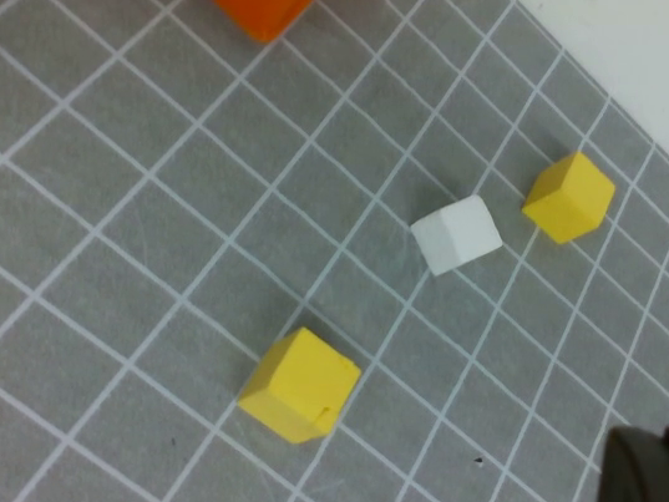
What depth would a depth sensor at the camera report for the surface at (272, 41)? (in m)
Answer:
0.423
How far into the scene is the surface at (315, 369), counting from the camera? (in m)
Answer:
0.332
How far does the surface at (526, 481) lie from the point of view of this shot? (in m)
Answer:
0.412
